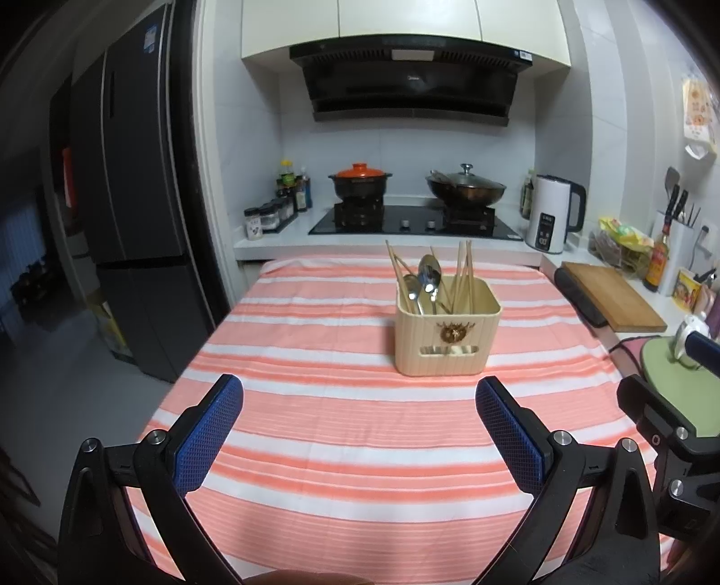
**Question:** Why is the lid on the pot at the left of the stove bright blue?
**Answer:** It isn't blue; that lid is orange.

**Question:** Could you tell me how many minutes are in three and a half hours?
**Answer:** 210 minutes

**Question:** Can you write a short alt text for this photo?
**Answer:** A kitchen with a table covered by a striped cloth, a holder of utensils on it, and a stove behind.

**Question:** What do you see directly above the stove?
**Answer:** A black range hood is mounted above the stove.

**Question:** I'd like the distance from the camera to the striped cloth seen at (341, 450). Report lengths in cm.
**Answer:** 32.6 centimetres

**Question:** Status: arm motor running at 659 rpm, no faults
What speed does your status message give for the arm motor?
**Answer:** 659 rpm

